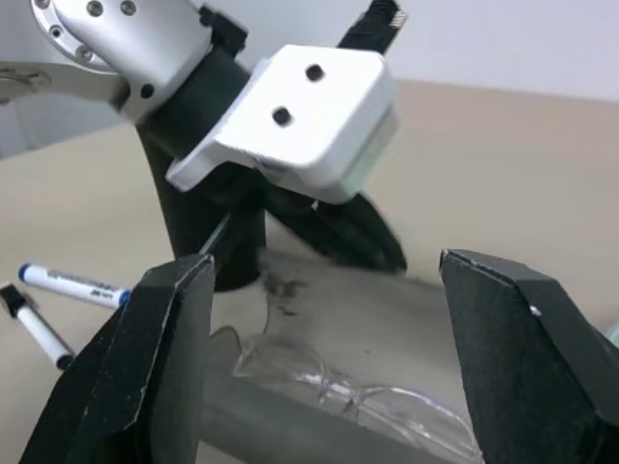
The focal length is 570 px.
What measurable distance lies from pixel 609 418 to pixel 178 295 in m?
0.05

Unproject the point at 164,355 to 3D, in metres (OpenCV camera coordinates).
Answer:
(-0.018, 0.015, 0.068)

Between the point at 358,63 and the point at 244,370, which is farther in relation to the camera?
the point at 244,370

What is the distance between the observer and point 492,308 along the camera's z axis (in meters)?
0.09

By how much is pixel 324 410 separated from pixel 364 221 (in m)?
0.09

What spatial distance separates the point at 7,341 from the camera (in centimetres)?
30.6

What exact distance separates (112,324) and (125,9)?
0.17 m

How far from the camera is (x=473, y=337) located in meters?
0.09

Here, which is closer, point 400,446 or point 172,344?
point 172,344

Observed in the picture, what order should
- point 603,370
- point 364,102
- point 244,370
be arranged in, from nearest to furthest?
point 603,370
point 364,102
point 244,370

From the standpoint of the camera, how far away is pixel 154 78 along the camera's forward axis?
0.689 feet

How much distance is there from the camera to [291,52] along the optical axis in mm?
190

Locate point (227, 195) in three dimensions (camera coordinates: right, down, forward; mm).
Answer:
(-36, -16, 249)

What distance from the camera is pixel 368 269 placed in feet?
0.86

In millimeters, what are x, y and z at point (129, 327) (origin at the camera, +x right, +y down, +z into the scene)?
(-23, 12, 72)

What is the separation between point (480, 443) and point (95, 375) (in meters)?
0.06

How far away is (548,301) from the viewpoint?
0.08 m

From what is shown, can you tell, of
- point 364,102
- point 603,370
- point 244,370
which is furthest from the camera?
point 244,370

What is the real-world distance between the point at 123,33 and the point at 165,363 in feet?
0.56

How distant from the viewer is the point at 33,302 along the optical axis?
13.26 inches

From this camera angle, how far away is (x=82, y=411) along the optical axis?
0.204 ft

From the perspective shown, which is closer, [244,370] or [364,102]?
[364,102]

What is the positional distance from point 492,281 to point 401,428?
0.479ft
